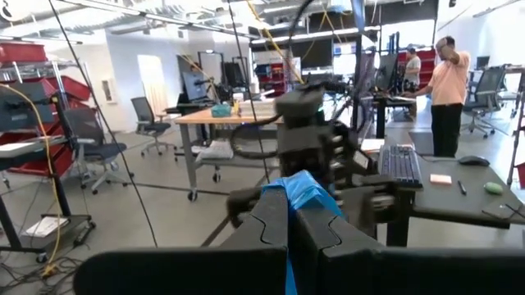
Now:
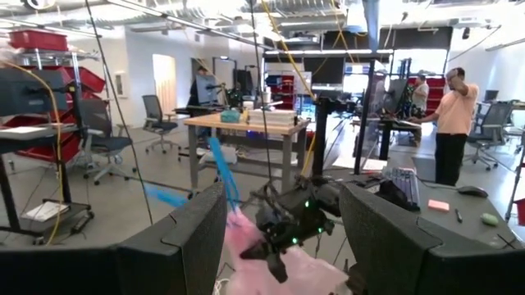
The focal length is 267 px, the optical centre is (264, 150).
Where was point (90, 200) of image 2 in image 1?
[90, 210]
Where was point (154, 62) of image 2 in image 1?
[140, 64]
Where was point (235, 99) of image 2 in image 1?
[225, 92]
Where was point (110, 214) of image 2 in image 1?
[111, 222]
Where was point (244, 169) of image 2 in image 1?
[242, 162]
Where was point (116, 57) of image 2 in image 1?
[99, 63]
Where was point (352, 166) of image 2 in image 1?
hidden
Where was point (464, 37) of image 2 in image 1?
[451, 5]
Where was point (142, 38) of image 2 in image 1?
[124, 40]
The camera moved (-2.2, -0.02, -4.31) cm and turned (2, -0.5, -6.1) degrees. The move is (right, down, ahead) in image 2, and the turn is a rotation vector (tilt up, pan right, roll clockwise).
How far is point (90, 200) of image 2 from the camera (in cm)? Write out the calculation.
Same point in image 1: (90, 210)
Lens distortion: small
Without the rotation = (90, 210) rotated by (-2, 0.5, 6.1) degrees = (86, 201)
Shift in x = 86 - 90 = -4 px, too small to triangulate
Estimated depth: about 314.1 cm
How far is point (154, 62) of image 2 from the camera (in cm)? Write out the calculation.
Same point in image 1: (140, 64)
Lens distortion: small
Without the rotation = (140, 64) rotated by (-2, 0.5, 6.1) degrees = (153, 62)
Shift in x = 153 - 154 = -1 px, too small to triangulate
Estimated depth: about 550.0 cm
